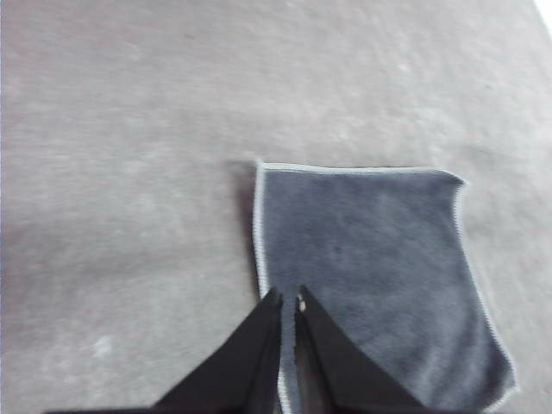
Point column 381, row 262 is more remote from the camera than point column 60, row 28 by 8 centimeters.
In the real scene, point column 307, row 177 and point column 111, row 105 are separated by 15 centimeters, point to point.
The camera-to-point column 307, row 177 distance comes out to 32 centimeters.
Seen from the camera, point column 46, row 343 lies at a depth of 20 centimeters.
